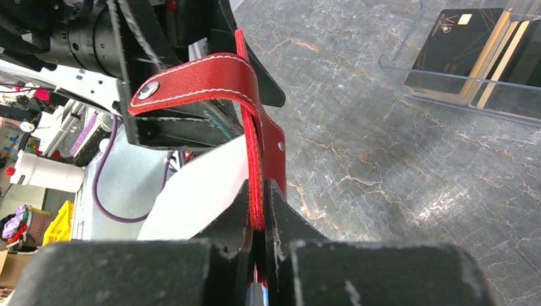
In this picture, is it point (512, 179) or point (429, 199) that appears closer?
point (512, 179)

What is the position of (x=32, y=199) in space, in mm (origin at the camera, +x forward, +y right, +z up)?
(3904, -3106, -612)

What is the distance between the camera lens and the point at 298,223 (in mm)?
90

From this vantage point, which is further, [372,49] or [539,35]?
[372,49]

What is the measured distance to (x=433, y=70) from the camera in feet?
0.96

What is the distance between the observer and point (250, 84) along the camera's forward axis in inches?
4.41

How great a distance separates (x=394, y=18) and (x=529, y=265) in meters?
0.29

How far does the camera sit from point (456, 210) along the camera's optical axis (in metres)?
0.26

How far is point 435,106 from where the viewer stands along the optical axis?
304 mm

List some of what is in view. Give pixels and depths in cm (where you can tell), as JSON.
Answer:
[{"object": "grey marbled table", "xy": [404, 191], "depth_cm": 29.5}, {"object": "clear acrylic three-compartment card holder", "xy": [503, 106]}, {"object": "small red leather wallet", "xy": [266, 141]}]

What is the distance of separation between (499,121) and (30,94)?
4.903ft

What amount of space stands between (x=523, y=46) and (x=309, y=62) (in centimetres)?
24.3

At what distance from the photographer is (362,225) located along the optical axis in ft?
1.02

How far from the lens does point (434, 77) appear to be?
0.28m

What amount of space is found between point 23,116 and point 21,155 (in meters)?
0.52

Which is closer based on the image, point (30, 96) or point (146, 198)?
point (146, 198)

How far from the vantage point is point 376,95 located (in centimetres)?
35.1

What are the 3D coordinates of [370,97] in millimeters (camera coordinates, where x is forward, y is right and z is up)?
(356, 115, 64)
